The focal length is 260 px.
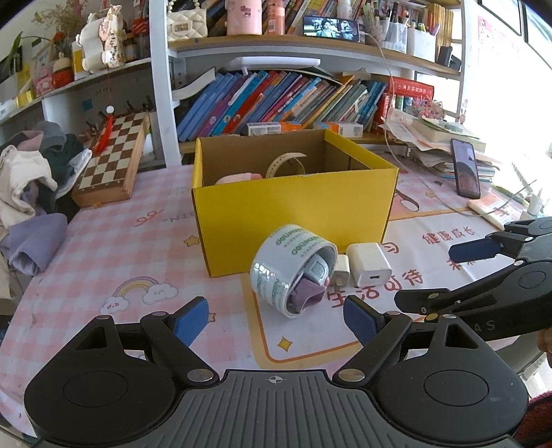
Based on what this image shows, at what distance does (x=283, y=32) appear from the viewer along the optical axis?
49.2 centimetres

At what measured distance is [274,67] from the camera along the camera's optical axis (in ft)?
1.863

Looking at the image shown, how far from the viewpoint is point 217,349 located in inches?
8.70

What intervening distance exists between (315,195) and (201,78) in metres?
0.500

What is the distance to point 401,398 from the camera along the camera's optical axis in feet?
0.156

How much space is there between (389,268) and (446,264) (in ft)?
0.390

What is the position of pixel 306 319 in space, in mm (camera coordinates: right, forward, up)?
(30, 250, -83)

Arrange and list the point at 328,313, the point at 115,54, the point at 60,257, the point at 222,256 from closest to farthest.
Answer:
the point at 328,313 → the point at 222,256 → the point at 60,257 → the point at 115,54

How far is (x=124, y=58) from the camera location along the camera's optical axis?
0.460 m

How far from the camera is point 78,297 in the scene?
258 mm

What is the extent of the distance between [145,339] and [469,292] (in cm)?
16.0

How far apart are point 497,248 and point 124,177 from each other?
0.587m

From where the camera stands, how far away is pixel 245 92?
0.615m

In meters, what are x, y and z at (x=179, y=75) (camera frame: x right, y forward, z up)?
(-0.323, 0.688, 0.539)

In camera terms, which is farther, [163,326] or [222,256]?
[222,256]

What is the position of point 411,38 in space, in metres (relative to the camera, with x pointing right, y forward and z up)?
(0.387, 0.497, 0.574)

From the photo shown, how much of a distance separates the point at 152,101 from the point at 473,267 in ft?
2.992

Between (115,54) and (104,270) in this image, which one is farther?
(115,54)

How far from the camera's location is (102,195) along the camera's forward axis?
17.47 inches

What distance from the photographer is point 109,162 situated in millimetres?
465

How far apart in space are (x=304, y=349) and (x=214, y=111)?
2.089ft

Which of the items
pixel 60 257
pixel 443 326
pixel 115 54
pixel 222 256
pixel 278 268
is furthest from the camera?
pixel 115 54
